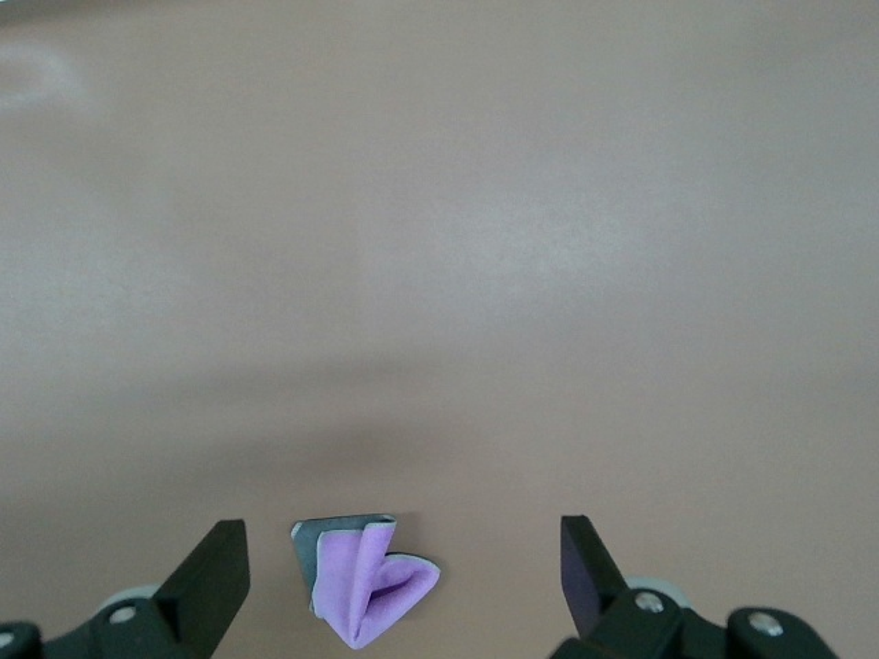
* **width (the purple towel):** 0.139 m
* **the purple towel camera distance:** 0.557 m
